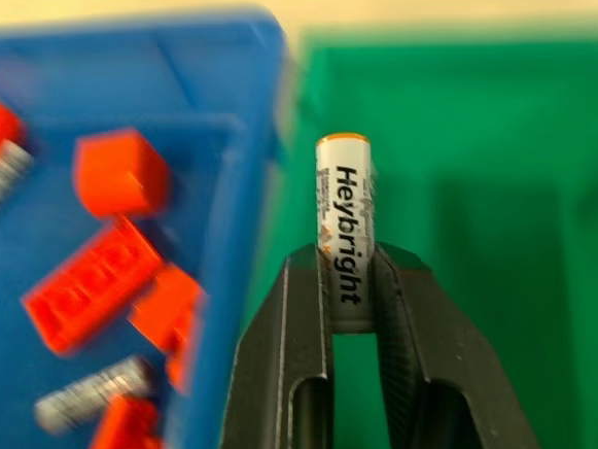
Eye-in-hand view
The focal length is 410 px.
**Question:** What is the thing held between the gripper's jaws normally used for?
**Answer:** powering small electronic devices

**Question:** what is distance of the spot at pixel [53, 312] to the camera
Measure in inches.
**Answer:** 7.4

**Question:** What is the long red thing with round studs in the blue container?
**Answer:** a toy building brick

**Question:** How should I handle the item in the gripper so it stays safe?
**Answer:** keep it dry and don't crush or puncture it

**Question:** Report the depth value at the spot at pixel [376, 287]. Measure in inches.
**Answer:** 3.4

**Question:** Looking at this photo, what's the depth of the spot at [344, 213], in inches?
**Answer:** 3.7

